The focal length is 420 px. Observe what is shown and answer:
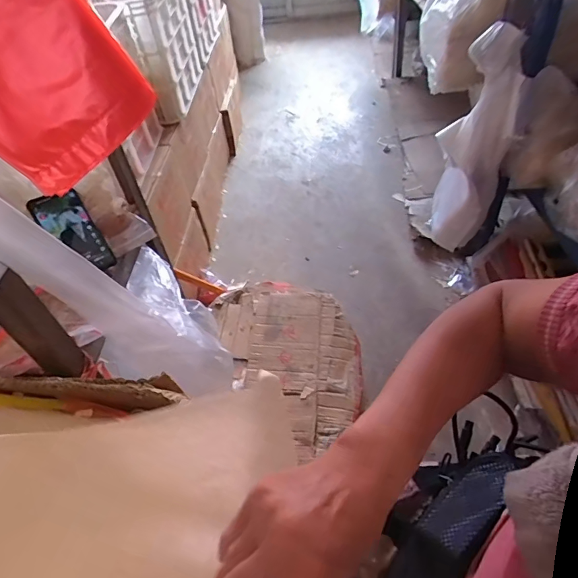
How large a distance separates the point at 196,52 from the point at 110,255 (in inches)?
41.26

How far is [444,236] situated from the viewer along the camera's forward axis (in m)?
1.146

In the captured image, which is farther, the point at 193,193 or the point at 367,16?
the point at 367,16

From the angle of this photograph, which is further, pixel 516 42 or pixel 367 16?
pixel 367 16

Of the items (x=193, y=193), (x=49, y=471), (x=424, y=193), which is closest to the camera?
(x=49, y=471)

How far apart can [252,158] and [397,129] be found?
0.631 m

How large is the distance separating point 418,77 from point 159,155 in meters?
1.501

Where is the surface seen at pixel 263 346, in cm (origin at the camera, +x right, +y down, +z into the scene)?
(-6.0, 13.7, 101.0)

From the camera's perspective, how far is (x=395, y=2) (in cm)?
184.1

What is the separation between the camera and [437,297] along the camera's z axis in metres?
1.243

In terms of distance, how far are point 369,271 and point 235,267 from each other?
43.4 cm

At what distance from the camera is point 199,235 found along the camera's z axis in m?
1.331

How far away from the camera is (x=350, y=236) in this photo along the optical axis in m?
1.493

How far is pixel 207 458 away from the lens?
368 mm

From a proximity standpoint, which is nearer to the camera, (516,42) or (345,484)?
(345,484)

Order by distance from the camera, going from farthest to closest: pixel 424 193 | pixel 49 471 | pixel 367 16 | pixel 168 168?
pixel 367 16 → pixel 424 193 → pixel 168 168 → pixel 49 471

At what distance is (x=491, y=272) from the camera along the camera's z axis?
1.123 metres

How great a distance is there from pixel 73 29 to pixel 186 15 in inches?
51.83

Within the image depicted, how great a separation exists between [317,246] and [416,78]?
1.205m

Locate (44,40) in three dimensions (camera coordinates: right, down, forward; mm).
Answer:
(-139, -141, 240)

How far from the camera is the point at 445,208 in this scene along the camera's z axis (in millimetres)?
1154

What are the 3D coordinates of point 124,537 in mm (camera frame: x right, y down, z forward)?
(-132, 199, 339)

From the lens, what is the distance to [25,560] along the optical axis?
33.3 centimetres
